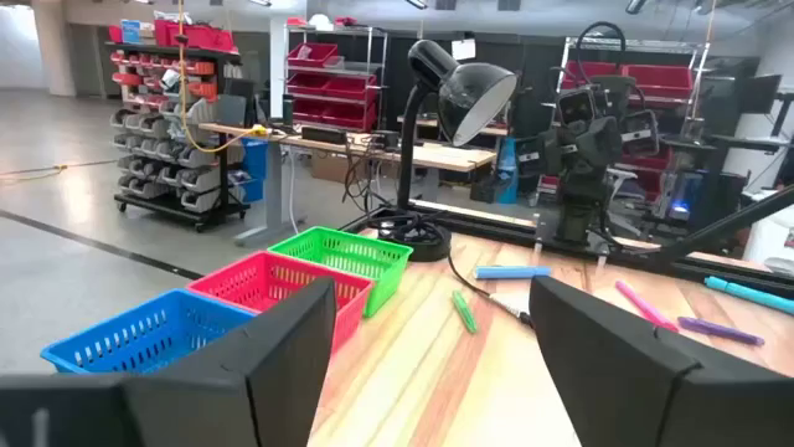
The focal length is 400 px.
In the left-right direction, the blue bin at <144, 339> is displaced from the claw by 0.232 m to the left.
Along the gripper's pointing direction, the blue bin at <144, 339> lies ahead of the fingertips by 0.192 m.
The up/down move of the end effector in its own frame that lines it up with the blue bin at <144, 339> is 0.153 m down.
